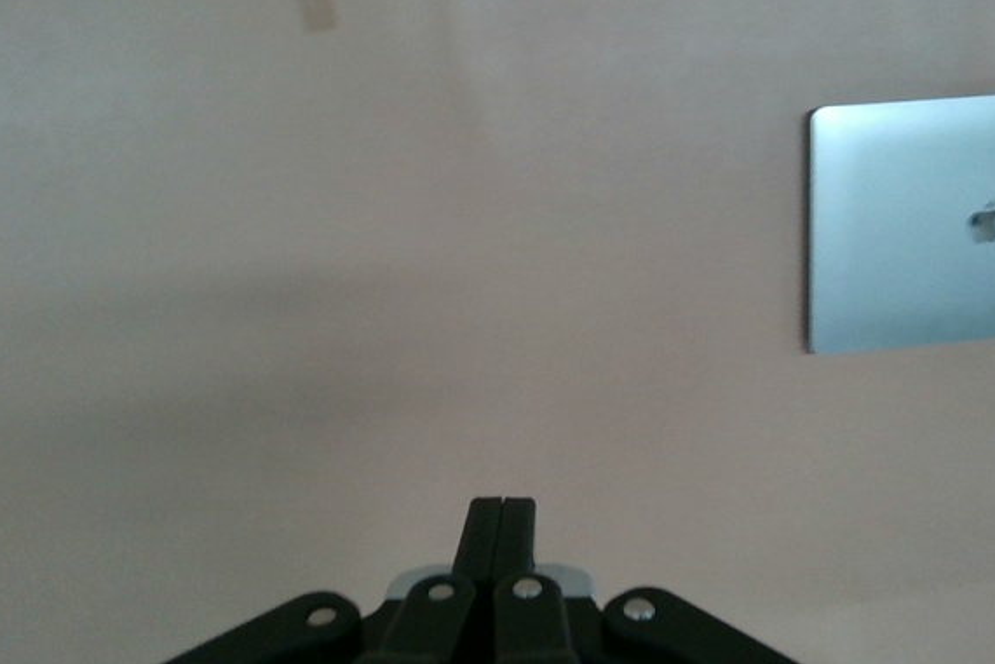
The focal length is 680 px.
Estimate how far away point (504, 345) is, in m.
0.568
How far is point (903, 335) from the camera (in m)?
0.591
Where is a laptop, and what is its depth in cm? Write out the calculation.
Location: (952, 230)
Edges: (944, 100), (961, 340)
Size in the image = sqrt((961 - 944)^2 + (340 - 100)^2) = 241 px
True size ≈ 21.0 cm
Depth = focal length * true size / size in the image = 680 * 21.0 / 241 = 59.3 cm
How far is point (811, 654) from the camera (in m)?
0.657
